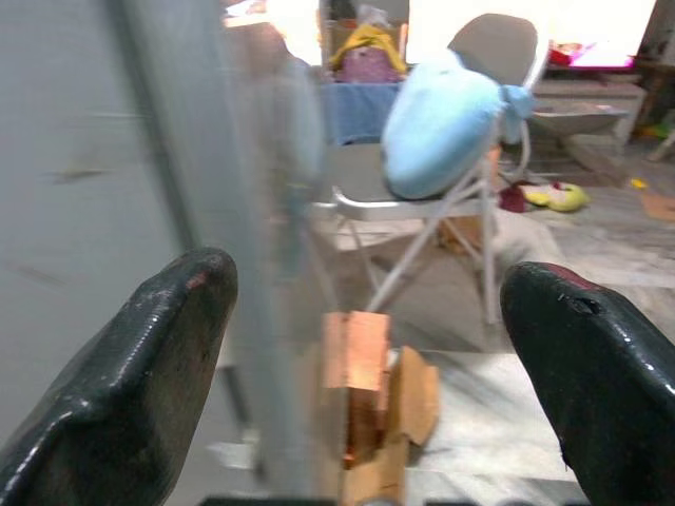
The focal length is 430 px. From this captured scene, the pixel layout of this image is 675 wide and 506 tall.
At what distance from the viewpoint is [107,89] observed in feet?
0.56

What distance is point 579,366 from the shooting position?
2.82 inches

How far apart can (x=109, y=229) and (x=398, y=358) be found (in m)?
0.87

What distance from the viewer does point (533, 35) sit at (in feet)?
2.80

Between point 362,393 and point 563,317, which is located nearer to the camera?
point 563,317

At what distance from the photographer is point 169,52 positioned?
0.16 meters

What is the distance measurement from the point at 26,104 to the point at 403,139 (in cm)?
85.8

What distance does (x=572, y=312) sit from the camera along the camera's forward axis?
0.07 metres

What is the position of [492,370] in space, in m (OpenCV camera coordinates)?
(0.367, 0.287, 1.033)

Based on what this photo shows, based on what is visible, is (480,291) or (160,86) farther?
(480,291)

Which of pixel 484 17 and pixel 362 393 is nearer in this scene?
pixel 362 393

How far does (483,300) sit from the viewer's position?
123.7 cm

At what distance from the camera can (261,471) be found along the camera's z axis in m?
0.34

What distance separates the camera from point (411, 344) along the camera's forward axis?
3.621 ft

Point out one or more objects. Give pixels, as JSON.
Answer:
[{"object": "yellow toy", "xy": [554, 194]}]

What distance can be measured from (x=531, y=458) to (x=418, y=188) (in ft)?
1.94

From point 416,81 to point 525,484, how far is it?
91.8 centimetres

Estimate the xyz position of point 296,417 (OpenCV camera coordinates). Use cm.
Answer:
(-3.2, 12.2, 31.4)
